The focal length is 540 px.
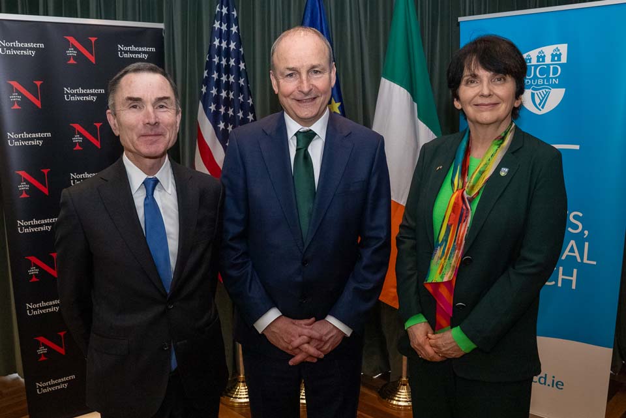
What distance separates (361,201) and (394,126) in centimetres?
140

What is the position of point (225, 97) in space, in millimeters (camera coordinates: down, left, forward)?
(-666, 520, 3195)

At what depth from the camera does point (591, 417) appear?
289cm

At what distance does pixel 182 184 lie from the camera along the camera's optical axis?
170 centimetres

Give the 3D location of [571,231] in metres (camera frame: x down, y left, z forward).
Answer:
(0.12, -1.38, 2.86)

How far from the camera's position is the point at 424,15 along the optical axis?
389cm

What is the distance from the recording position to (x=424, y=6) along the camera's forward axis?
3885mm

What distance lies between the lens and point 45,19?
265 cm

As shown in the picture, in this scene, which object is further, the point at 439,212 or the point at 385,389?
the point at 385,389

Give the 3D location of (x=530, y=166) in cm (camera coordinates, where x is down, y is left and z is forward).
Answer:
(-13, -67, 165)

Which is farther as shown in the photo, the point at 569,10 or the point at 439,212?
the point at 569,10

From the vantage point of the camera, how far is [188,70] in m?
3.54

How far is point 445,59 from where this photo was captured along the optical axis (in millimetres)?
3938

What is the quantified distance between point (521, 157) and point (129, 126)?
1.21 metres

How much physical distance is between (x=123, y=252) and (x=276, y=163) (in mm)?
581

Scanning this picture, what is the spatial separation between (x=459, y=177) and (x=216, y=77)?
1871 millimetres

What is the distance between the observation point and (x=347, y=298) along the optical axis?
1.83m

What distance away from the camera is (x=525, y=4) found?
13.4 feet

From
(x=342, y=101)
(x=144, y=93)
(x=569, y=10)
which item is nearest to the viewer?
(x=144, y=93)

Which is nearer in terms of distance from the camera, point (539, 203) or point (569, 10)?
point (539, 203)

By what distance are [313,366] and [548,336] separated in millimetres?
1717

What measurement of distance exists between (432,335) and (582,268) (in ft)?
4.88

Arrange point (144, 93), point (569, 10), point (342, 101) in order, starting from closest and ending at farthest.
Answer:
1. point (144, 93)
2. point (569, 10)
3. point (342, 101)
